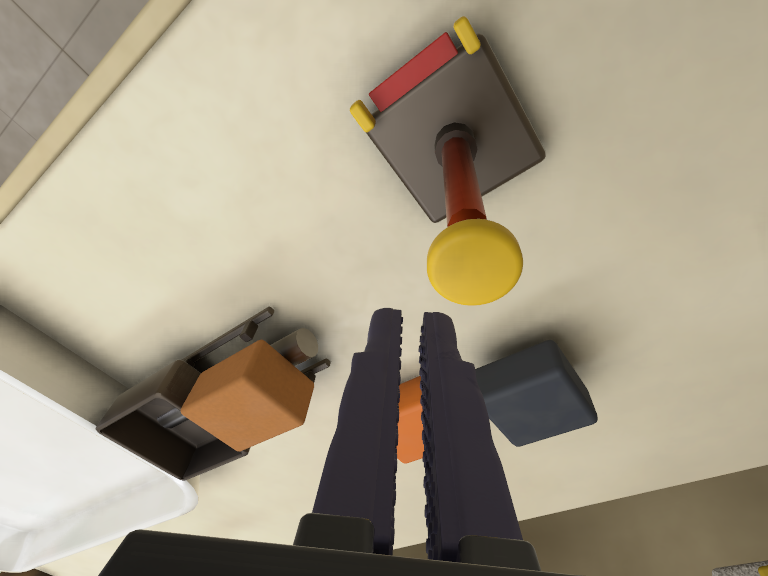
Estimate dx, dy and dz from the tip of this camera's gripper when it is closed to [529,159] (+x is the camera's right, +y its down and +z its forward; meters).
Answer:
(0.106, -0.120, 0.174)

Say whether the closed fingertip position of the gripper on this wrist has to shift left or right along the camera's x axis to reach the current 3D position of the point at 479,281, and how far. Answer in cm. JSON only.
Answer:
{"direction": "right", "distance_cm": 3.4}

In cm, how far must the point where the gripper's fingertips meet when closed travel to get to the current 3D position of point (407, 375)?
38.5

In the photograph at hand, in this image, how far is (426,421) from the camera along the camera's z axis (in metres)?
0.111

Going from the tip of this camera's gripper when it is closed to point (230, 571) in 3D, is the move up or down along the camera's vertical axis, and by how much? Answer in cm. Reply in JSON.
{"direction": "down", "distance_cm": 1.9}

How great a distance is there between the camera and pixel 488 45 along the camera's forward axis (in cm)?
29.8

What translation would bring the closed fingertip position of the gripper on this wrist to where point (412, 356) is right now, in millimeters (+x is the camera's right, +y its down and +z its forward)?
(24, 67, 351)

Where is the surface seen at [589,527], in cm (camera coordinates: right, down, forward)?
(66.6, 77.6, 137.3)

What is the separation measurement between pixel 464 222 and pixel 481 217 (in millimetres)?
41

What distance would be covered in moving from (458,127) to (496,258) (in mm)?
169

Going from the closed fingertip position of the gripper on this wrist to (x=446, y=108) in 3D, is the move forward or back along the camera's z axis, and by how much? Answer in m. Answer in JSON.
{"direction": "forward", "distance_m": 0.156}

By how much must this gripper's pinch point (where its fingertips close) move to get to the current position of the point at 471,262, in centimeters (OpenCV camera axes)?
(2.9, -2.8, 2.4)

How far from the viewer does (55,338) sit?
55.3 centimetres

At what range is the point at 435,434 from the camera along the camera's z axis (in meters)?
0.096

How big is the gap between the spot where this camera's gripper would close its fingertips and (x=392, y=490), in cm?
9.0

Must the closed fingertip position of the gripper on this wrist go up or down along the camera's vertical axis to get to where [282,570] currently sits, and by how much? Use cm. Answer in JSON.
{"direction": "down", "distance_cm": 1.9}

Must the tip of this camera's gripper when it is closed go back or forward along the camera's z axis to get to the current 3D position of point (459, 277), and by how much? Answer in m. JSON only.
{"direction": "forward", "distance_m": 0.030}

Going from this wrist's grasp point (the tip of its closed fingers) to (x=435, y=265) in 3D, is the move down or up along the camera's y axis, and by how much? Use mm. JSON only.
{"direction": "up", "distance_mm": 27}

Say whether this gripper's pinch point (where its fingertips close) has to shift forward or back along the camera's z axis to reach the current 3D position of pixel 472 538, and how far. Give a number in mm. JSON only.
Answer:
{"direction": "back", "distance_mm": 98}
